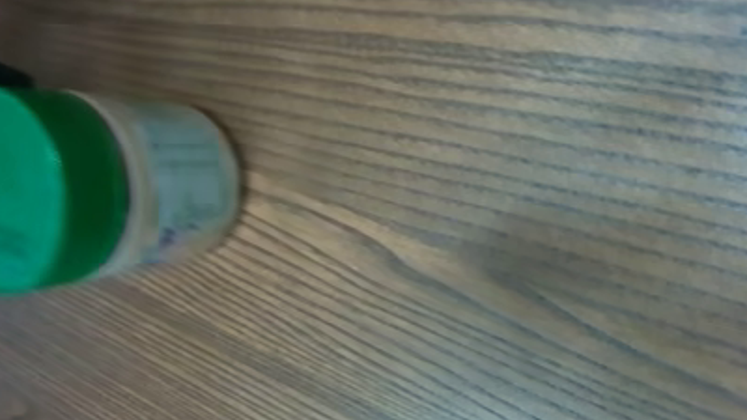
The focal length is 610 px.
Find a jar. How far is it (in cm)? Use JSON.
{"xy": [81, 183], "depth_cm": 18.6}
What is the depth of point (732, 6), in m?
0.186
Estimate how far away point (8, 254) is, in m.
0.189
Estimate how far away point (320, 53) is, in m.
0.236
